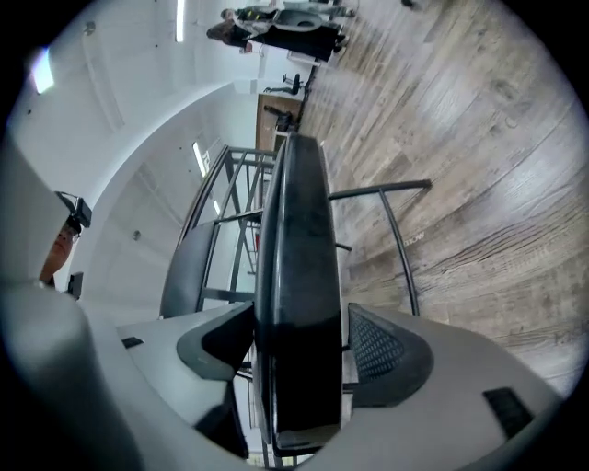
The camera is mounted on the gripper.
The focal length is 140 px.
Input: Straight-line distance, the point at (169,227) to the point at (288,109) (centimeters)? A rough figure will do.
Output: 515
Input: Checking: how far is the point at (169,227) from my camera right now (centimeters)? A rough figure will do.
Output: 334
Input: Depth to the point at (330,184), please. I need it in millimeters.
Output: 1067
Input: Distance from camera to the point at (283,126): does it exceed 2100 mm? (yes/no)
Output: Yes
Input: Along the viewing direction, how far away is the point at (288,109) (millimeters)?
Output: 3482
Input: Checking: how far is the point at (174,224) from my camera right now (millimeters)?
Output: 3512
